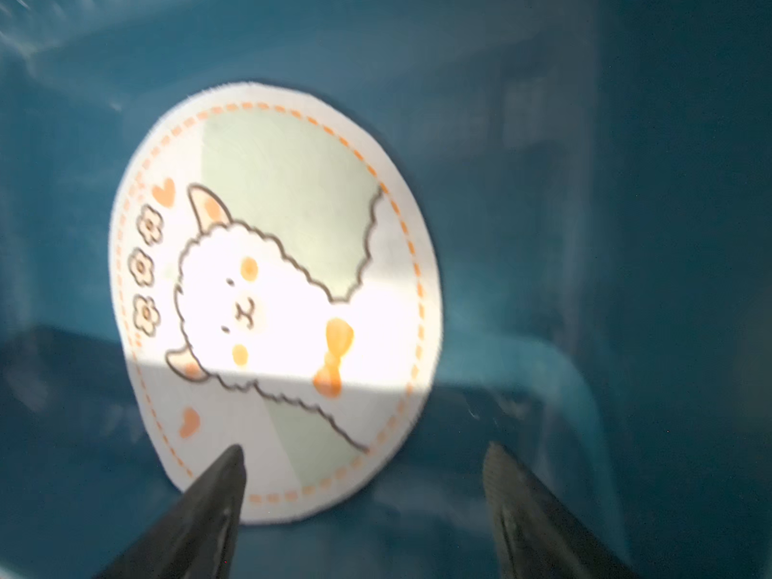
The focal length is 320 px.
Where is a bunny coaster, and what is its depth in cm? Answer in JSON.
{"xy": [276, 296], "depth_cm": 14.4}
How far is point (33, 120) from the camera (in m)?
0.176
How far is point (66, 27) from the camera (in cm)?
15.9
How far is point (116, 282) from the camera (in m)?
0.175
